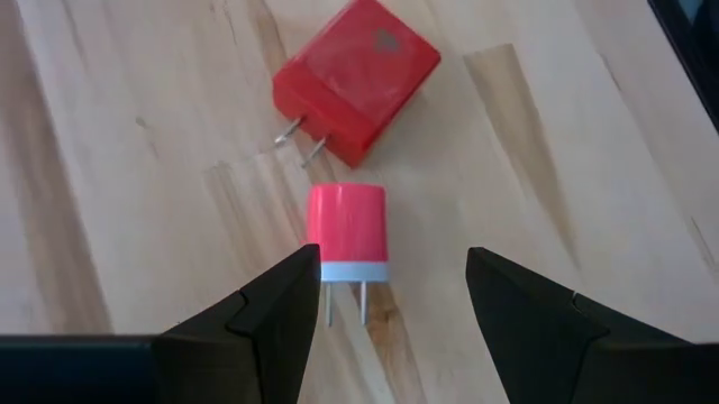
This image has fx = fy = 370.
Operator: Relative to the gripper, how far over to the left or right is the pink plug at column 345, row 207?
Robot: Estimate: 0.016m to the left.
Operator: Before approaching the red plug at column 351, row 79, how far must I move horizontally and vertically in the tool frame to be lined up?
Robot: Go 0.014m to the left and 0.053m up.
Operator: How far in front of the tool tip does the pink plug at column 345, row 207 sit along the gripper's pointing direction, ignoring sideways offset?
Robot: Something like 0.022m.
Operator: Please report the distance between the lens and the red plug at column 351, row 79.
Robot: Depth: 0.139m.
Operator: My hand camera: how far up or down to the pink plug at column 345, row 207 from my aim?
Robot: The pink plug at column 345, row 207 is 0.011m up.
